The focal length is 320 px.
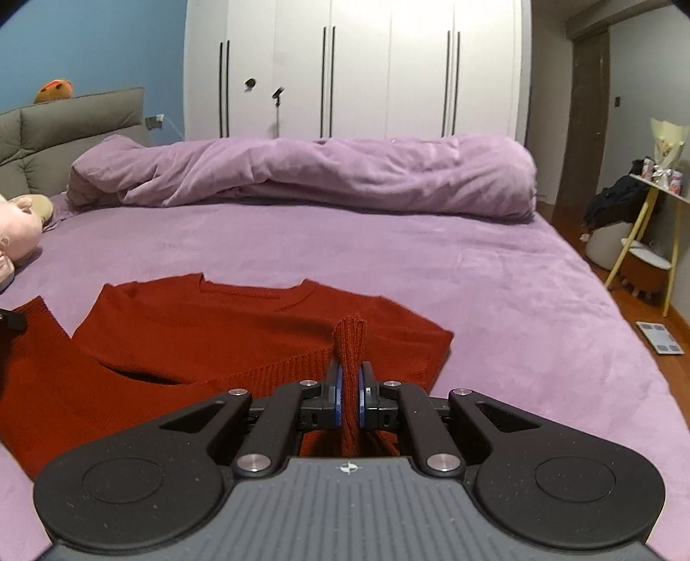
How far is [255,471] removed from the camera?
0.05m

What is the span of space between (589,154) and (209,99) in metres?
3.37

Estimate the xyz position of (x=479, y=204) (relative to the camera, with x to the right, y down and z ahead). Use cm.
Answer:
(31.1, -21.0, 70.2)

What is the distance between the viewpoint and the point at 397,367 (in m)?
0.28

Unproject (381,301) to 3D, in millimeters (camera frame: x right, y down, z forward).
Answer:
(37, 10, 370)

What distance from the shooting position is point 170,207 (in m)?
0.85

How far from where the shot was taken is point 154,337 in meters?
0.31

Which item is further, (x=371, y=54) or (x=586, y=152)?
(x=586, y=152)

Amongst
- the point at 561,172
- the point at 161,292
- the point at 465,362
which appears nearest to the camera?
the point at 465,362

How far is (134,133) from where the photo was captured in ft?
4.56

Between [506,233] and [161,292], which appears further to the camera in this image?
[506,233]

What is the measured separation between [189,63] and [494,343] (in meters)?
2.72

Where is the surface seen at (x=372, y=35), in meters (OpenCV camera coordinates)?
(0.144, -1.607, 1.529)

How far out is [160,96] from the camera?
1.70 m

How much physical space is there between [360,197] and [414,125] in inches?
54.49

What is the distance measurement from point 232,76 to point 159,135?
2.216ft

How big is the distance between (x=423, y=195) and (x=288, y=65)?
1731 millimetres

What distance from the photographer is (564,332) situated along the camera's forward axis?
0.34 m

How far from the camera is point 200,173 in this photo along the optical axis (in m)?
0.80

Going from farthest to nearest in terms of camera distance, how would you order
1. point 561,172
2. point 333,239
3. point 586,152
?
1. point 561,172
2. point 586,152
3. point 333,239

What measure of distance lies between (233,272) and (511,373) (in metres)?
0.40

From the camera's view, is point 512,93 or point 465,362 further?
point 512,93

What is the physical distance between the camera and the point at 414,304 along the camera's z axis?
39.9 centimetres
